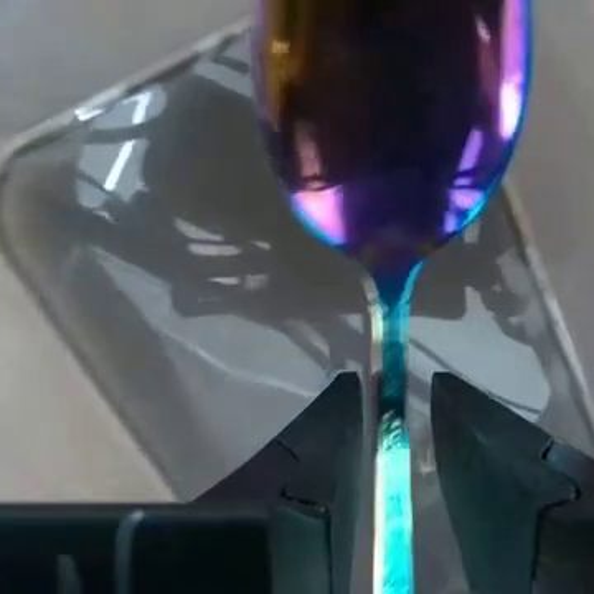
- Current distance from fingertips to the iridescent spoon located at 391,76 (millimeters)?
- My estimate: 60 mm.
